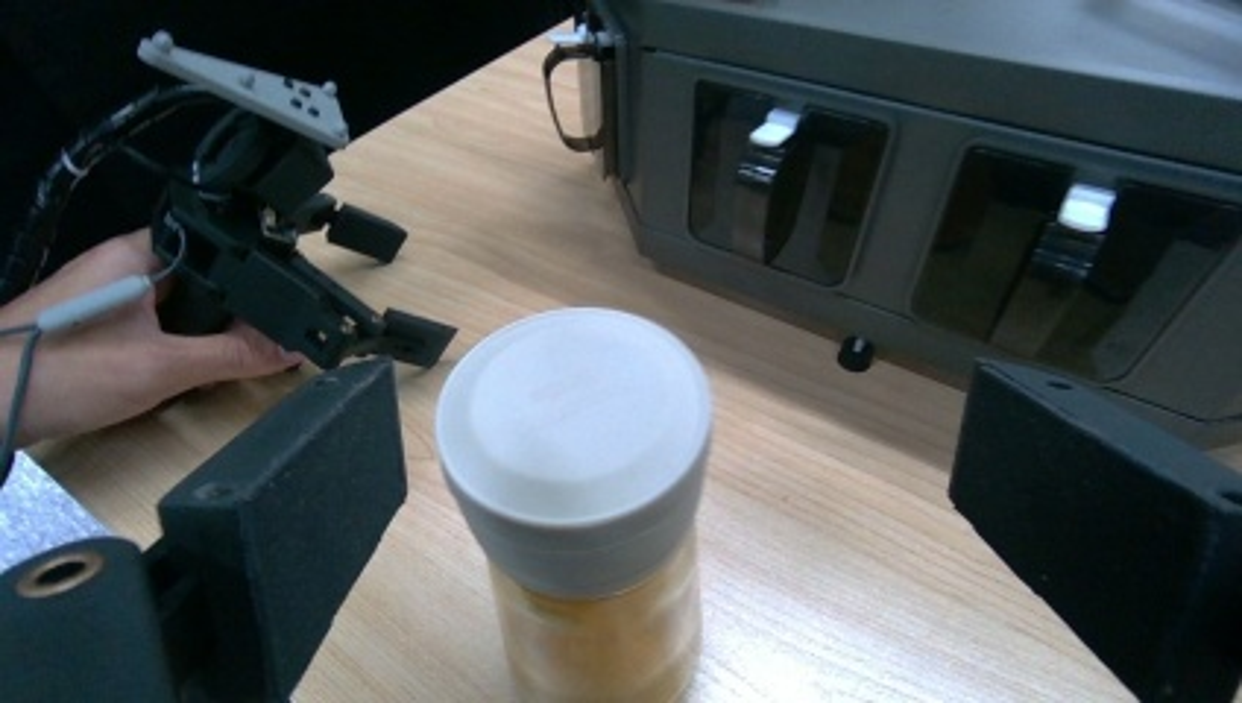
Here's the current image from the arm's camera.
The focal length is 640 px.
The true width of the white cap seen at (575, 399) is 4.9 cm.
